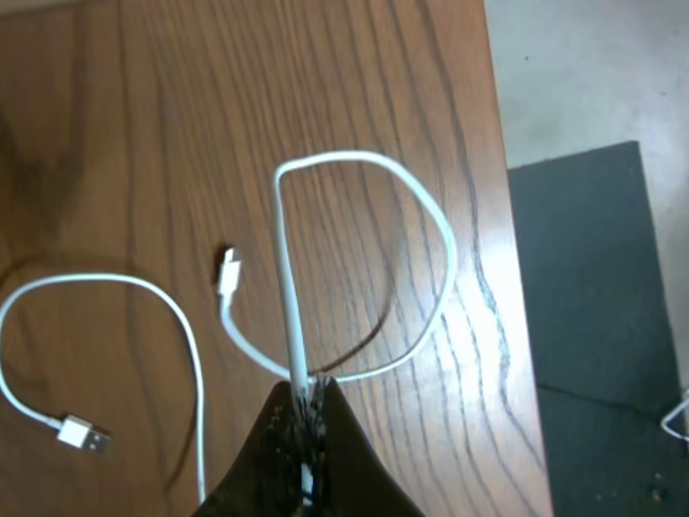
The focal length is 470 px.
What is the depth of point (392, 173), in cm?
24.8
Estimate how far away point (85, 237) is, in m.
0.24
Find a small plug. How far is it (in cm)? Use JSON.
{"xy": [79, 435], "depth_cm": 25.5}
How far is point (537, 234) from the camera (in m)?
1.11
